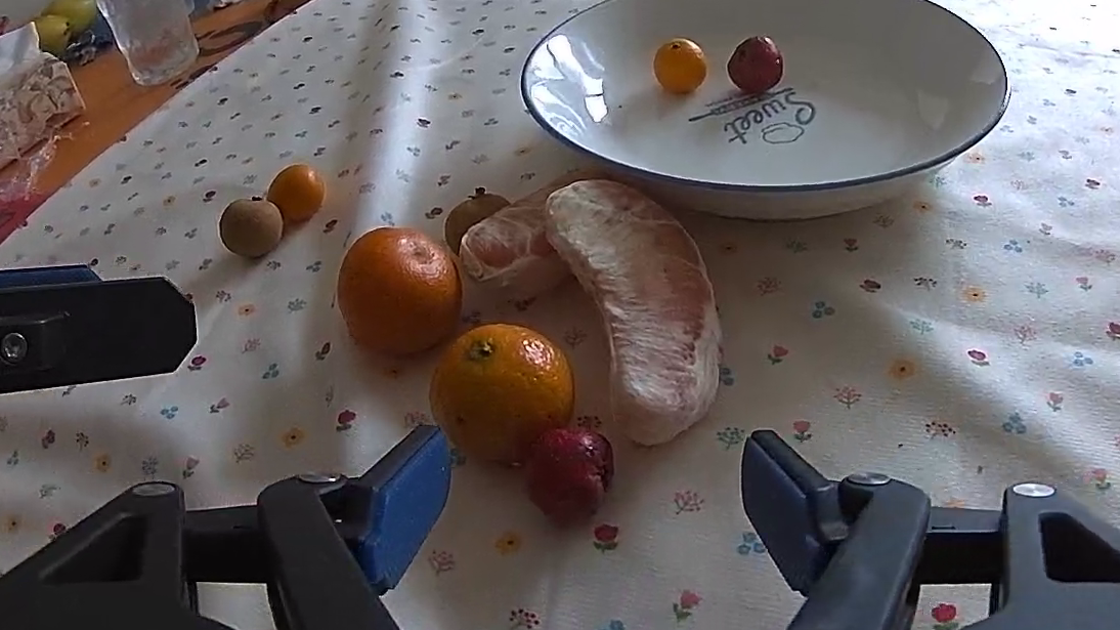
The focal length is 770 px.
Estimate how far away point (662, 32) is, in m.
0.377
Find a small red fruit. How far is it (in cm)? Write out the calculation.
Position in the image: (569, 471)
Endpoints: (570, 425), (570, 525)
Apparent size = 525 - 425 = 100 px
Physical size ~ 2.6 cm
Depth = focal length * physical size / apparent size = 770 * 2.6 / 100 = 20.0 cm
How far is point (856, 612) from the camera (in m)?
0.063
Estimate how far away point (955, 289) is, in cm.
24.0
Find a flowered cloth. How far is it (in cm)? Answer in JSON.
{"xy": [1084, 351], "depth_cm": 20.7}
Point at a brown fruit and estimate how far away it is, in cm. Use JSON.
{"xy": [252, 225], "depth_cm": 30.1}
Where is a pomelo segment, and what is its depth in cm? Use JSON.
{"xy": [644, 305], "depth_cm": 22.0}
